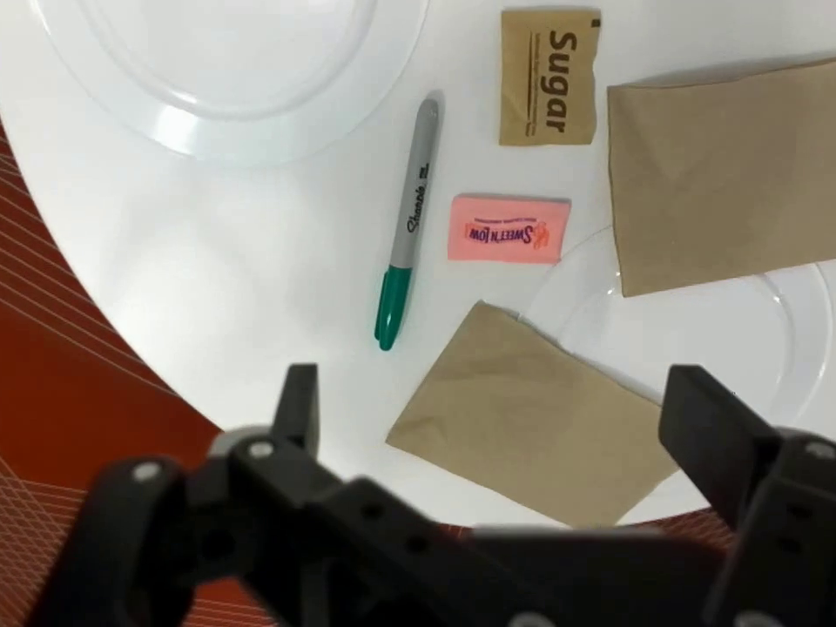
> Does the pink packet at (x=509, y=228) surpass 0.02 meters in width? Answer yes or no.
Yes.
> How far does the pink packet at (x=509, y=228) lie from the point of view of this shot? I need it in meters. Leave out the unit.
0.344
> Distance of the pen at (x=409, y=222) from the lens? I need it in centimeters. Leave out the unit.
33.6
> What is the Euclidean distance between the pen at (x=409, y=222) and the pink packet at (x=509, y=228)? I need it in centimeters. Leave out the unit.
5.5
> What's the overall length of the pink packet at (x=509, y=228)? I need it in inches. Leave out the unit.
2.5
